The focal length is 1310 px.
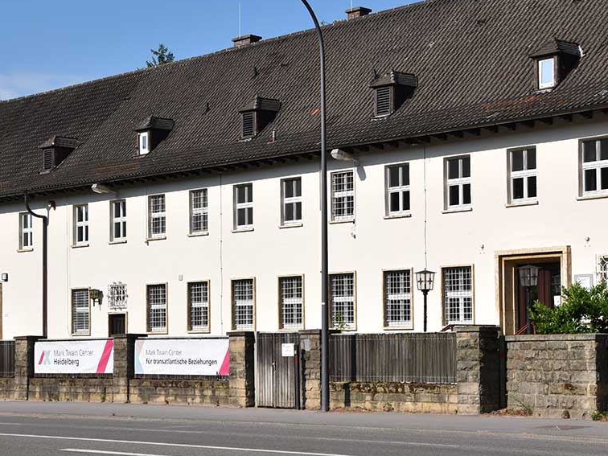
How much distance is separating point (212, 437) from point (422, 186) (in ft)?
54.0

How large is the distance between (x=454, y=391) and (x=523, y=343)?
6.23 feet

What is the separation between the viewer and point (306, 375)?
96.3 feet

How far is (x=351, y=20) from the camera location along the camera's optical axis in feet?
148

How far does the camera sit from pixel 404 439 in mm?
20608

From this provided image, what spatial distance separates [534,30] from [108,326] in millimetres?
18127

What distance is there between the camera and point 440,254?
35794mm

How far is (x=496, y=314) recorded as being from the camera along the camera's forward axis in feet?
112

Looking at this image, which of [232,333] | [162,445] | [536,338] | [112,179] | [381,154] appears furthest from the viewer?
[112,179]

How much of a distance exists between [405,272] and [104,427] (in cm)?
1408

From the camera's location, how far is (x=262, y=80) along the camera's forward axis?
45129mm

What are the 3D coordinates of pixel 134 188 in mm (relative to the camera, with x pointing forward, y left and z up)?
(45154, 5816, 1352)

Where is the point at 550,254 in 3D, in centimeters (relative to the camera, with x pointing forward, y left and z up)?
(3314, -625, -67)

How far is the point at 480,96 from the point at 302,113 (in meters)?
7.17

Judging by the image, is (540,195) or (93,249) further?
(93,249)

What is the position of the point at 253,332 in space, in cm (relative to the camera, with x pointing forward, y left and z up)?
(3026, 116, -242)

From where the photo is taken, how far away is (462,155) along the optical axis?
3548 centimetres

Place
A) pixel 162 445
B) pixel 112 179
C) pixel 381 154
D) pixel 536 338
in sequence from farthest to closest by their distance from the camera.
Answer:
pixel 112 179 > pixel 381 154 > pixel 536 338 > pixel 162 445

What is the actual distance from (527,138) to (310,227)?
813cm

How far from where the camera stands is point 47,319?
48050 millimetres

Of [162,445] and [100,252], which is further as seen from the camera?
[100,252]

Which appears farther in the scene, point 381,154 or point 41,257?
point 41,257

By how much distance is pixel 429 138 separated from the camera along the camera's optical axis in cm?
3591
